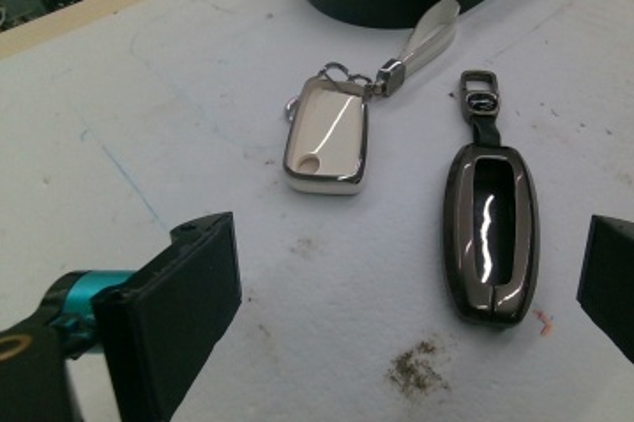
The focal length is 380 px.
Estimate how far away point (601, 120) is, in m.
0.21
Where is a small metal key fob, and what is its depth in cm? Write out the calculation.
Pixel: (491, 230)
Edge pixels: (445, 198), (535, 198)
Span in the image = 535 - 445 = 90 px
Physical span ≈ 4.0 cm
Distance from the camera = focal length · physical span / span in the image = 380 · 4.0 / 90 = 16.9 cm
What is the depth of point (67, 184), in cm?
19.7
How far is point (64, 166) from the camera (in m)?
0.20
